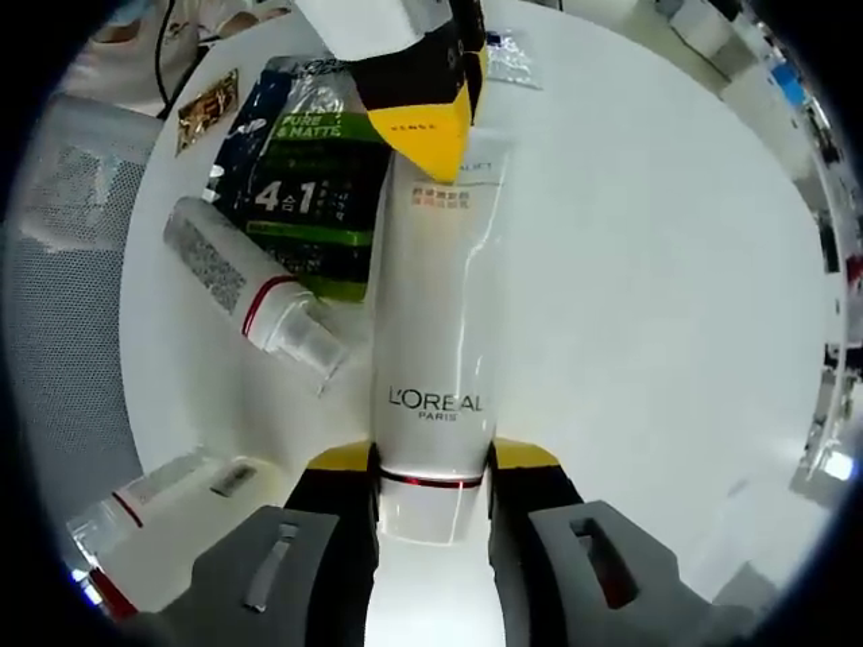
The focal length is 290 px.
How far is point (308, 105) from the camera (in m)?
0.114
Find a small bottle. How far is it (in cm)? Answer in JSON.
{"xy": [264, 302], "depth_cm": 9.1}
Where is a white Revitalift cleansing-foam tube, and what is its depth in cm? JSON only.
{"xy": [438, 286], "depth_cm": 10.0}
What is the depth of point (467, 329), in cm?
10.0
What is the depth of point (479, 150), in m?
0.109
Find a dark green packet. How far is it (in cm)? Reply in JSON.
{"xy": [304, 198], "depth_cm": 11.6}
